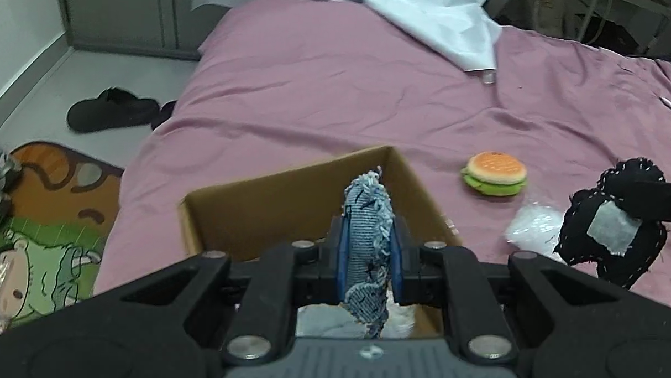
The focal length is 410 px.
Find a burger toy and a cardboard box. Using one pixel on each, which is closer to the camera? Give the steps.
Burger toy: pixel (492, 172), depth ≈ 38.2 cm
Cardboard box: pixel (243, 219), depth ≈ 27.2 cm
Compare the depths: 27.2 < 38.2
Closer: cardboard box
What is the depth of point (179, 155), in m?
0.375
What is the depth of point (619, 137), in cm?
48.9
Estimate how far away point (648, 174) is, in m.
0.169
